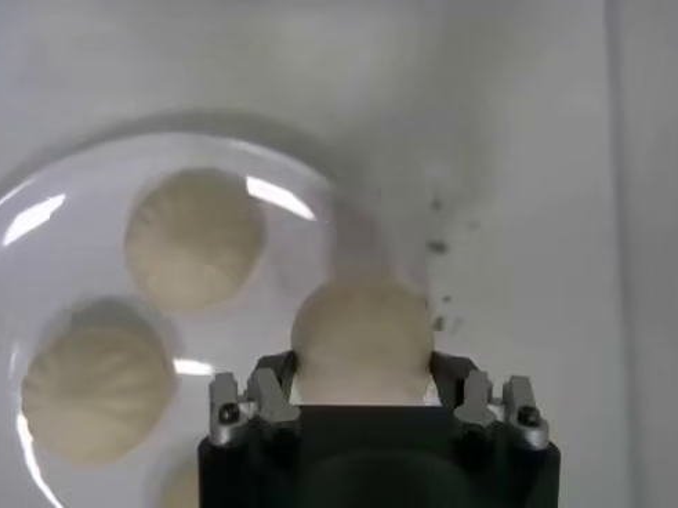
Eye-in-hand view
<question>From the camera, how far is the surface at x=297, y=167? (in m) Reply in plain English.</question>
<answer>The distance from the camera to the surface at x=297, y=167 is 0.286 m.</answer>
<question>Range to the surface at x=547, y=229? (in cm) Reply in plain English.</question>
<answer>In this image, the depth of the surface at x=547, y=229 is roughly 33.9 cm.</answer>
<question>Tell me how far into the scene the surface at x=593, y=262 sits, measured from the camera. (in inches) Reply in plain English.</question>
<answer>Relative to the camera, the surface at x=593, y=262 sits at a depth of 13.5 in.</answer>
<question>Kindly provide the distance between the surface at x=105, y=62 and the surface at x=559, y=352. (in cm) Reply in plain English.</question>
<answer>Measured point to point, the surface at x=105, y=62 and the surface at x=559, y=352 are 38.0 cm apart.</answer>
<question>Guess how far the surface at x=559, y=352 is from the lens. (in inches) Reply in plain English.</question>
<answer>Relative to the camera, the surface at x=559, y=352 sits at a depth of 13.3 in.</answer>
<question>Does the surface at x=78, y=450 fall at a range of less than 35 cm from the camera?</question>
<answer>yes</answer>
